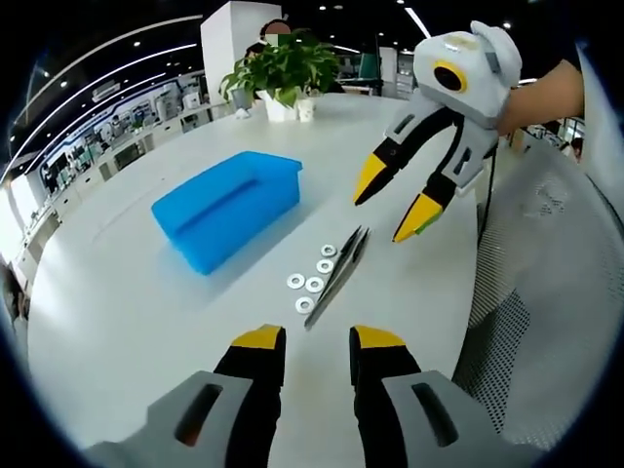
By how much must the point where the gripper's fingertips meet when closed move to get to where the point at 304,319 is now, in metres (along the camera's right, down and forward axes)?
(-0.012, 0.007, 0.035)

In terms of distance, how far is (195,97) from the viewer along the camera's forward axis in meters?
2.395

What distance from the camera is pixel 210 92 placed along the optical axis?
8.406ft

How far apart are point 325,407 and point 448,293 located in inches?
5.50

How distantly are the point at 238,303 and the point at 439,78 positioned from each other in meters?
0.238

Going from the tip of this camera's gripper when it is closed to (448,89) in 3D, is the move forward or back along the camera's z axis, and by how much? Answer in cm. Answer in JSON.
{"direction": "back", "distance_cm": 1.8}

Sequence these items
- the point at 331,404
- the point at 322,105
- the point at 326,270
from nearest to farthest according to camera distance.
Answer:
the point at 331,404 < the point at 326,270 < the point at 322,105

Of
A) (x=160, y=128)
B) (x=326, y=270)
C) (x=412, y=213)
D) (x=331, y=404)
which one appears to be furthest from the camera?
(x=160, y=128)

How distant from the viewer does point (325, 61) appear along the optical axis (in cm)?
46.5

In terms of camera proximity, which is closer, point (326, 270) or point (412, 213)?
point (412, 213)

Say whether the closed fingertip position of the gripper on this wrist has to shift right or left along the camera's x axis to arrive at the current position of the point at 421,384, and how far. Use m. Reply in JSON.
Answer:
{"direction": "right", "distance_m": 0.034}

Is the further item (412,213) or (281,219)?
(281,219)

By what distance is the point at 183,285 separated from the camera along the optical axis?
17.5cm

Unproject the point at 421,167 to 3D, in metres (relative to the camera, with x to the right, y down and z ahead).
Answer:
(0.201, -0.129, 0.338)

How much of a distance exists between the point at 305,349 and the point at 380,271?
0.095 meters

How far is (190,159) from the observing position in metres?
0.453

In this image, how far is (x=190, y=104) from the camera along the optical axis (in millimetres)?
2377

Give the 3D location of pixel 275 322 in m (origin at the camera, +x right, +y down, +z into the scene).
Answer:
(-0.032, 0.068, 0.150)

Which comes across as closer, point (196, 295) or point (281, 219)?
point (196, 295)

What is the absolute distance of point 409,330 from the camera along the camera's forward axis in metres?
0.136

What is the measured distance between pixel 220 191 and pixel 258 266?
152mm

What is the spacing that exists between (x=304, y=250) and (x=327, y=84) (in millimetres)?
628

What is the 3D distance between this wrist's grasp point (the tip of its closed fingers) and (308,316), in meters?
0.036

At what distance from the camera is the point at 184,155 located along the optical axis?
1.616 ft

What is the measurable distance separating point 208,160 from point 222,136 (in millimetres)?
242

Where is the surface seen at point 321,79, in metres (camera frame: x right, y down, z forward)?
(0.018, -0.494, 0.516)

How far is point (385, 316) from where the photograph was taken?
0.147 metres
